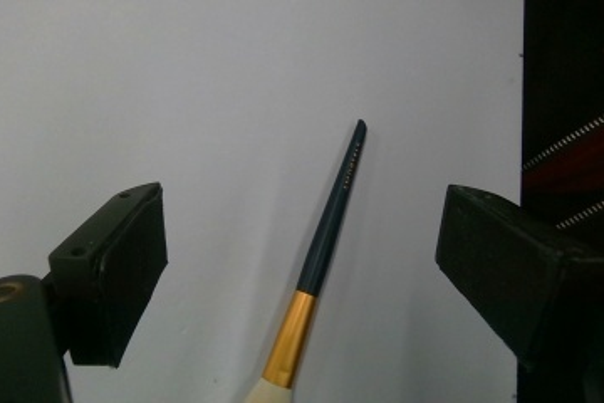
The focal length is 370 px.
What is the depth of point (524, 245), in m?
0.062
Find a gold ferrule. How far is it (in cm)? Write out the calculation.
Position in the image: (287, 348)
Opposite edges: (276, 383), (306, 293)
Span in pixels = sqrt((306 - 276)**2 + (383 - 293)**2) = 95 px
True span ~ 4.6 cm
Depth = focal length * true span / span in pixels = 370 * 4.6 / 95 = 17.9 cm
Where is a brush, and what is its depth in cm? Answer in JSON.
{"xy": [274, 387], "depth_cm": 18.4}
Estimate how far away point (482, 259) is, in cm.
7.1
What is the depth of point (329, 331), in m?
0.193
